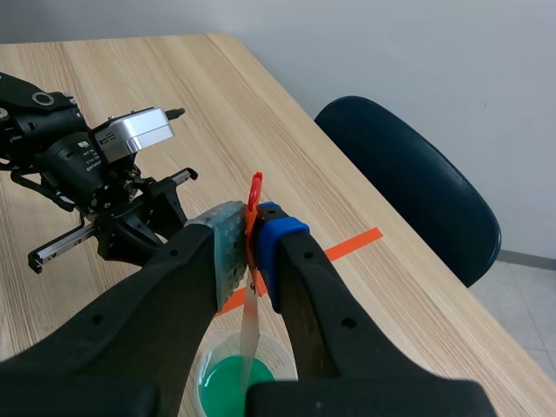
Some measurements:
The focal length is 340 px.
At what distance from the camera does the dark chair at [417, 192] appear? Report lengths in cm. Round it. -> 61 cm
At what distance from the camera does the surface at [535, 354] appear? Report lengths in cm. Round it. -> 131 cm
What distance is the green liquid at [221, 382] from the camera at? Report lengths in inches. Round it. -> 14 in
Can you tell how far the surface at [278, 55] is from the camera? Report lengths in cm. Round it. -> 90 cm
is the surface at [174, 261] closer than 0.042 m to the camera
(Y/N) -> N
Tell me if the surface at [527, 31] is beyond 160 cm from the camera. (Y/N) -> N
